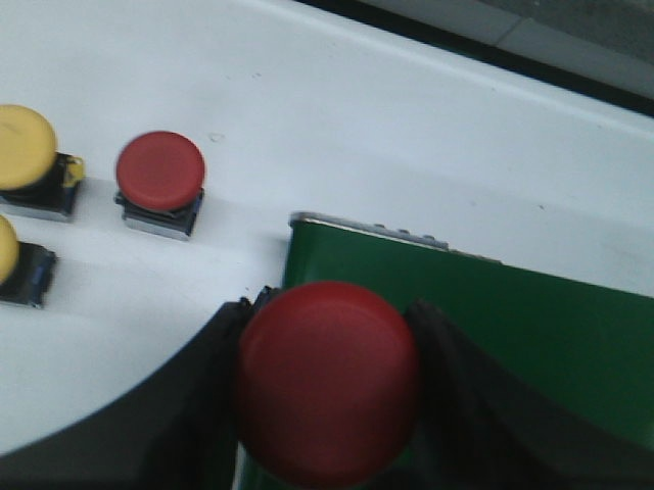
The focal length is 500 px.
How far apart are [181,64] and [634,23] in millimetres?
288

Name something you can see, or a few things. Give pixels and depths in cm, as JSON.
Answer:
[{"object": "red dome-capped push button", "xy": [327, 382], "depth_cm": 9.9}, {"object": "white tabletop", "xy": [409, 132], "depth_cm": 35.2}, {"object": "green conveyor belt", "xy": [491, 327], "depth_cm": 25.3}]

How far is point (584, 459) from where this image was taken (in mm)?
62

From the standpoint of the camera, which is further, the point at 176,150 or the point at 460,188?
the point at 460,188

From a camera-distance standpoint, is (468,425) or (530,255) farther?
(530,255)

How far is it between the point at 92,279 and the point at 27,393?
0.207ft

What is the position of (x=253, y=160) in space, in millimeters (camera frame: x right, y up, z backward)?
(-47, 39, -317)

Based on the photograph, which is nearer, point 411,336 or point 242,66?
point 411,336

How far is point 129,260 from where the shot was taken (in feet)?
0.93

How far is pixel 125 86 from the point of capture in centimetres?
30.7

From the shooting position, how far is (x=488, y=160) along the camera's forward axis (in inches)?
14.32

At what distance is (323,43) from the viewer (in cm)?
35.2

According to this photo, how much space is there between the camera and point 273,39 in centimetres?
34.2

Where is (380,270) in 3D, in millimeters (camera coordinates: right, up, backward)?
(26, -23, -245)

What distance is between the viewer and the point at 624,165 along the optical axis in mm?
396

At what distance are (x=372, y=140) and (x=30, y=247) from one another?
212mm

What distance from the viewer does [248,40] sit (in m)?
0.34

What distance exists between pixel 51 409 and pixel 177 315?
0.243 ft
